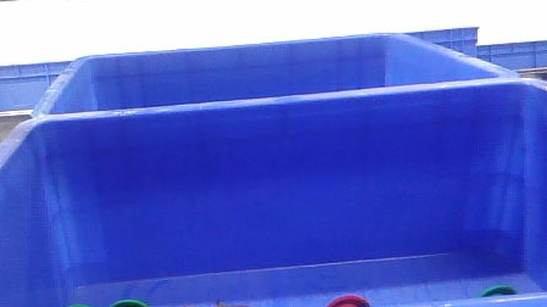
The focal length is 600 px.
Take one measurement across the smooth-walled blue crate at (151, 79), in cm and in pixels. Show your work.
Physical size ~ 42.9 cm
Opposite edges: (52, 87), (463, 54)
Size in the image = sqrt((463 - 52)**2 + (87 - 54)**2) = 412 px
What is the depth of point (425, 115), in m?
0.502
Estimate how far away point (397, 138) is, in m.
0.509
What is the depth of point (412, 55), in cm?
71.1
